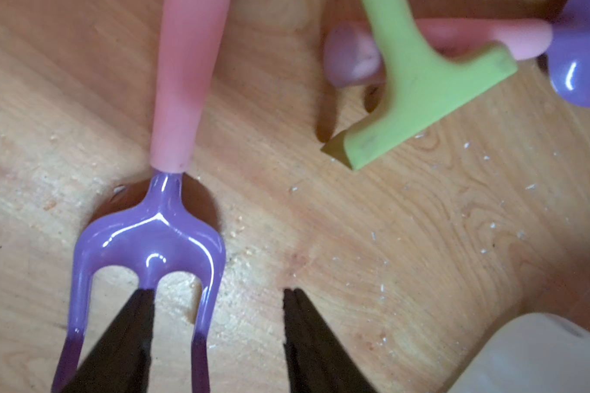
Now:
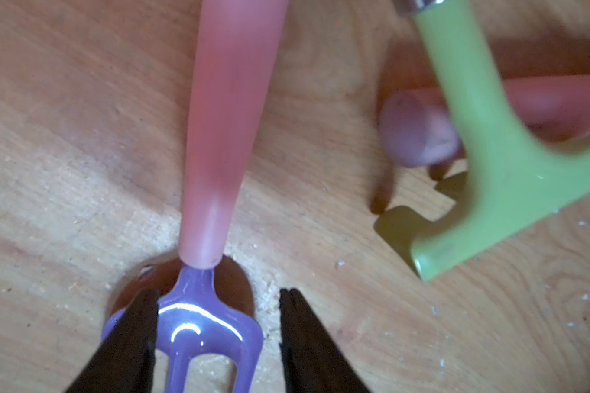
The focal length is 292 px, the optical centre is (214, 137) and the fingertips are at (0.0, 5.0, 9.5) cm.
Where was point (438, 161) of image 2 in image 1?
[366, 78]
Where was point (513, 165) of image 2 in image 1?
[418, 70]
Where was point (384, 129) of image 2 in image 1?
[326, 58]
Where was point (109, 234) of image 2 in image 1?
[84, 152]
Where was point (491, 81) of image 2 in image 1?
[401, 4]
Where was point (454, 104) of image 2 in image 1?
[374, 22]
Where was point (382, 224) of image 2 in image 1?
[326, 145]
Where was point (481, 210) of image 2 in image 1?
[396, 107]
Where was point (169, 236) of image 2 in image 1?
[141, 156]
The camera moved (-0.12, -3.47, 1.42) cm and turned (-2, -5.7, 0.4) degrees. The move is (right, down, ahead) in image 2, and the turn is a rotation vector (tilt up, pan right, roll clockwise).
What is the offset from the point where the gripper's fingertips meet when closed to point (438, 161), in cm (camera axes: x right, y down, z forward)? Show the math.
Match in image 1: (366, 78)
Lens distortion: small
Without the rotation = (366, 78) rotated by (2, 5.7, -0.4) degrees = (406, 62)
Shift in y = 62 − 161 = -99 px
Pixels from centre = 62 − 137 = -75 px
Depth = (focal length × move down − pixels from centre × move ahead) ÷ shift = (292 × (-3.47) − (-75) × 1.42) ÷ (-99) = (-1013.24 − (-106.5)) ÷ (-99) = -906.74 ÷ (-99) = 9.2 cm
Right of the camera = (x − centre x) × depth ÷ focal length = (438 − 214) × 9.2 ÷ 292 = 7.1 cm
Down from the camera = (y − centre y) × depth ÷ focal length = (161 − 137) × 9.2 ÷ 292 = 0.8 cm
From the fingertips = (right, down, depth) − fingertips = (7.1, 0.8, 9.2) − (0.0, 5.0, 9.5) = (7.1, -4.2, -0.3) cm
Between the fingers? no
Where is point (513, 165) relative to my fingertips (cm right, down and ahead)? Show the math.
Match in image 1: (418, 70)
Lens distortion: small
Without the rotation = (418, 70) rotated by (2, 5.7, -0.4) degrees = (466, 52)
Shift in y = 52 − 165 = -113 px
Pixels from centre = 52 − 137 = -85 px
Depth = (focal length × move down − pixels from centre × move ahead) ÷ shift = (292 × (-3.47) − (-85) × 1.42) ÷ (-113) = (-1013.24 − (-120.7)) ÷ (-113) = -892.54 ÷ (-113) = 7.9 cm
Right of the camera = (x − centre x) × depth ÷ focal length = (513 − 214) × 7.9 ÷ 292 = 8.1 cm
Down from the camera = (y − centre y) × depth ÷ focal length = (165 − 137) × 7.9 ÷ 292 = 0.8 cm
From the fingertips = (right, down, depth) − fingertips = (8.1, 0.8, 7.9) − (0.0, 5.0, 9.5) = (8.1, -4.2, -1.6) cm
Between the fingers? no
